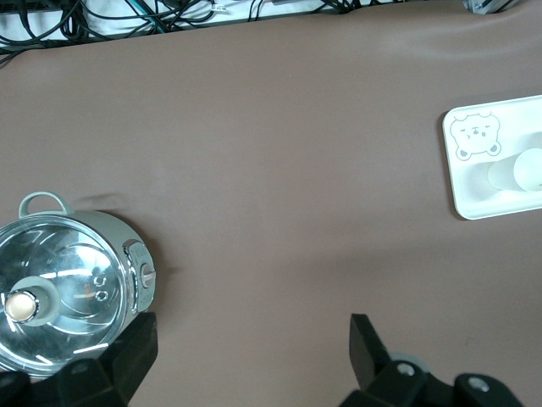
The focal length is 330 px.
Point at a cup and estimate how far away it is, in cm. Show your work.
Pixel: (517, 173)
Endpoints: (514, 154), (514, 190)
Size in the image = 190 − 154 = 36 px
Physical size ≈ 6.3 cm
Depth = focal length × physical size ÷ size in the image = 330 × 6.3 ÷ 36 = 57.8 cm
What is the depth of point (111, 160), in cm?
62.3
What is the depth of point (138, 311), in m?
0.532
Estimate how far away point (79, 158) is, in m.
0.621
